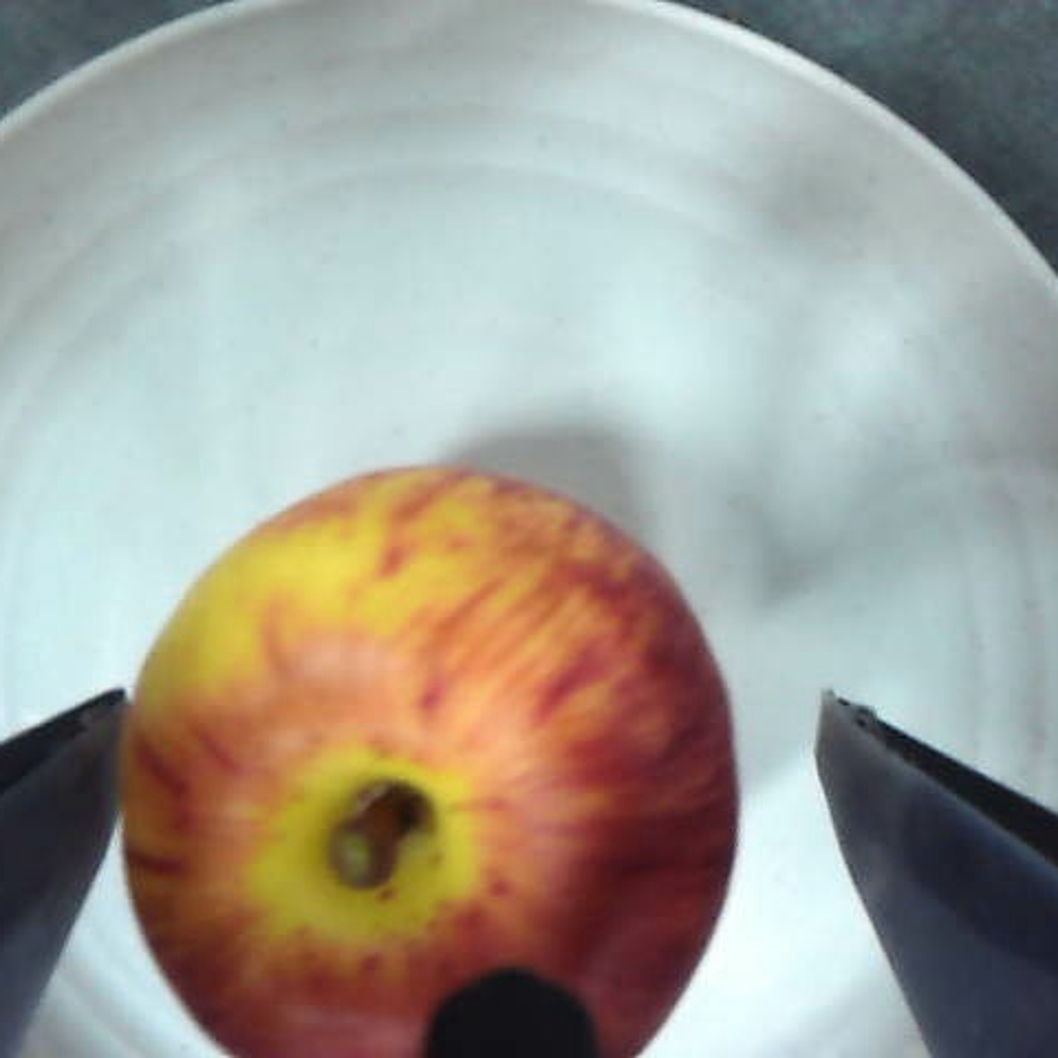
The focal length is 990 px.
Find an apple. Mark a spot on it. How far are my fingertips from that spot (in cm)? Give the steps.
Where the fingertips would meet: at (497, 717), depth ≈ 13.4 cm
Apple: at (428, 761), depth ≈ 9.4 cm
Forward = object depth - fingertip depth = 9.4 - 13.4 = -4.0 cm
Right of the fingertips ≈ -0.6 cm
Down from the fingertips ≈ -0.4 cm
Total distance = √(forward² + right² + down²) = √((-4.0)² + (-0.6)² + (-0.4)²) = 4.1 cm
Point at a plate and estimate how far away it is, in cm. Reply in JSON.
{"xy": [591, 247], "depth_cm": 14.7}
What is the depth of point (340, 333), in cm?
15.5
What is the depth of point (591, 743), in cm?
9.3
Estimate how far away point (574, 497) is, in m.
0.15
